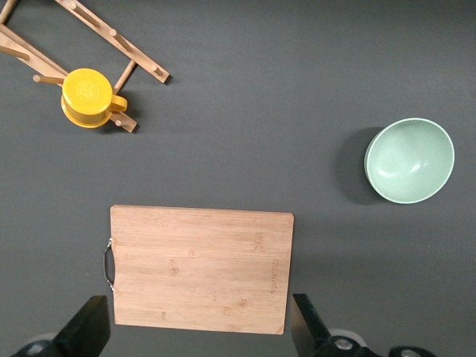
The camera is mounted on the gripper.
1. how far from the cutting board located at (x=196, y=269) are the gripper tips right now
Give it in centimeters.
about 42.3 cm
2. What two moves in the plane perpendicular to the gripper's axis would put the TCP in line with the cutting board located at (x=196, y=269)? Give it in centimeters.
3.6 cm to the left and 10.9 cm down
